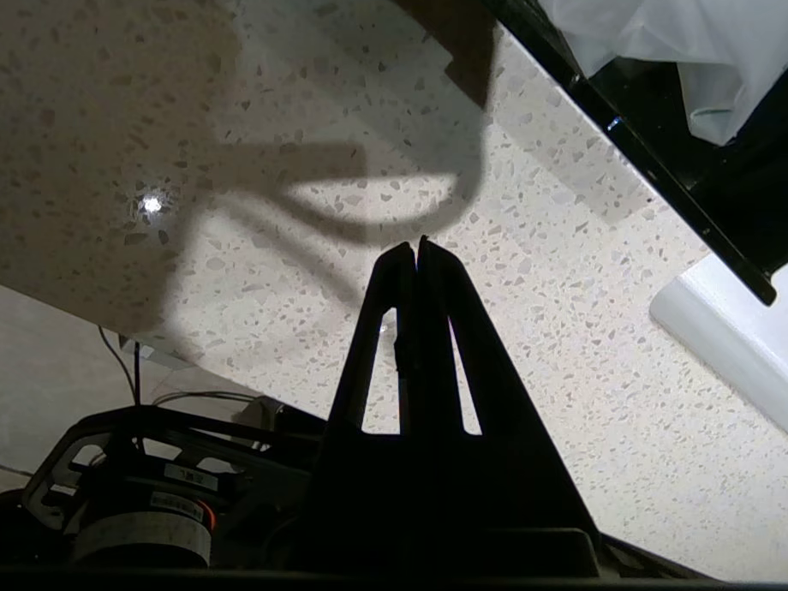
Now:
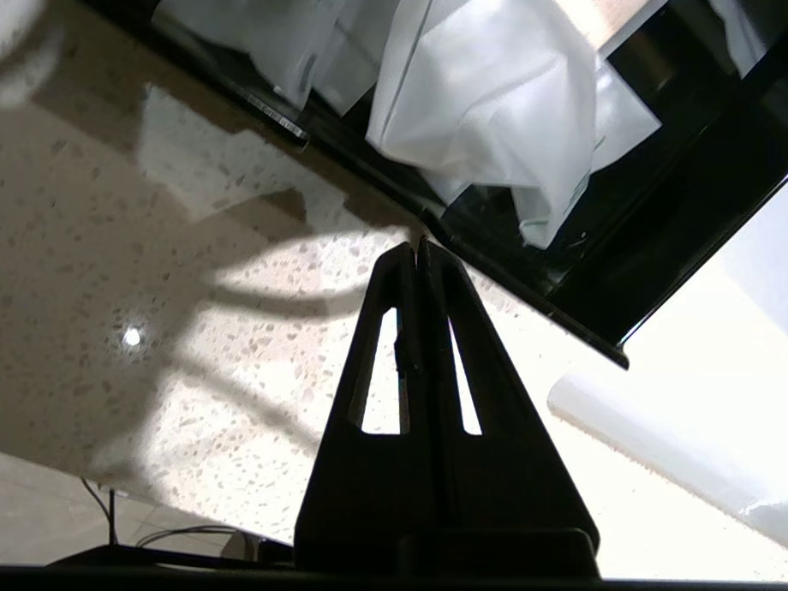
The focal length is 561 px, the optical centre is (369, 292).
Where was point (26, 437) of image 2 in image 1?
[79, 290]
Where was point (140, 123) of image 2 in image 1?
out of view
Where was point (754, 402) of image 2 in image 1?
out of view
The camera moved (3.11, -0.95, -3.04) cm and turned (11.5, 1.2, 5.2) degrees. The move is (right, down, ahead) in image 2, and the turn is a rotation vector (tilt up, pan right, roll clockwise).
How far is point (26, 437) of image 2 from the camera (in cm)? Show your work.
Same point in image 1: (79, 290)
Lens distortion: small
Without the rotation = (79, 290) rotated by (-11.5, -1.2, -5.2) degrees = (63, 433)
Shift in x = 63 - 26 = 37 px
Pixels from centre = 63 - 369 = -306 px
Depth = (focal length · move right - pixels from centre · move ahead) / shift = (561 · 3.11 - (-306) · (-3.04)) / 37 = (1744.71 - 930.24) / 37 = 814.47 / 37 = 22.0 cm
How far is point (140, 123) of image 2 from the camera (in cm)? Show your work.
Same point in image 1: out of view, so can't triangulate
Depth by eye ≈ 17.1 cm
